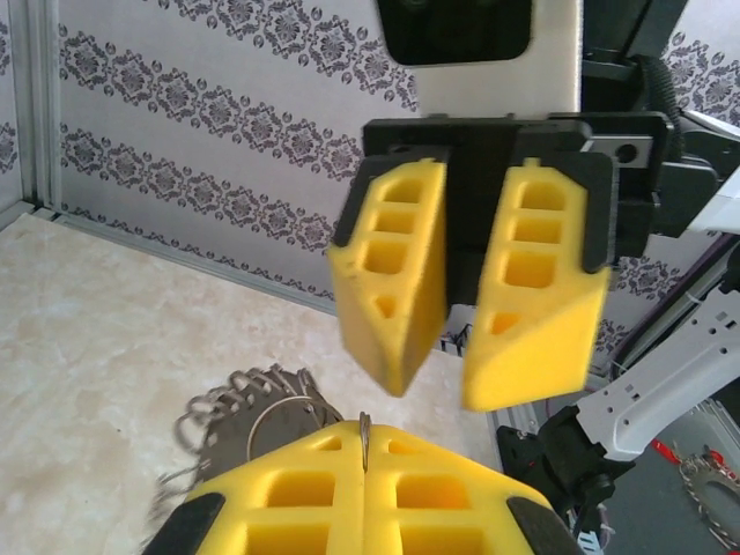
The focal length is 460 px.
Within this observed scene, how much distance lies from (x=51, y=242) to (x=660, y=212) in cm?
68.6

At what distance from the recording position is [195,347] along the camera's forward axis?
56.3cm

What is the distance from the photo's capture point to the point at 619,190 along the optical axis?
146 millimetres

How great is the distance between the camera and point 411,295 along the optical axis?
0.341 feet

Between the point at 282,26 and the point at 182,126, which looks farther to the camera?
the point at 182,126

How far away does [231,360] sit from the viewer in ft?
1.867

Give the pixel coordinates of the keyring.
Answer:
(249, 420)

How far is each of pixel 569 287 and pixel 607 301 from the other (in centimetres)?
78.1

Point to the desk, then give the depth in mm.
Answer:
(81, 335), 516 mm

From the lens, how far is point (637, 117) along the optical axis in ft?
0.441

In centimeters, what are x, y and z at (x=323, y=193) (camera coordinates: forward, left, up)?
(68.8, 5.9, 13.2)

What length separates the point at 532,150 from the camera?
124 millimetres

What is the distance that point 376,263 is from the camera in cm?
11.9

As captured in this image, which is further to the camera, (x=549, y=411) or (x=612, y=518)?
(x=549, y=411)

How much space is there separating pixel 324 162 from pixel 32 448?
47.7cm

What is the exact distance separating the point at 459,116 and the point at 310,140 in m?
0.523

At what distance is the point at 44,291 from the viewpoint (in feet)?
1.781

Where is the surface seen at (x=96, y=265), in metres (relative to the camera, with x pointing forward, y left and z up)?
(0.605, 0.356, 0.021)
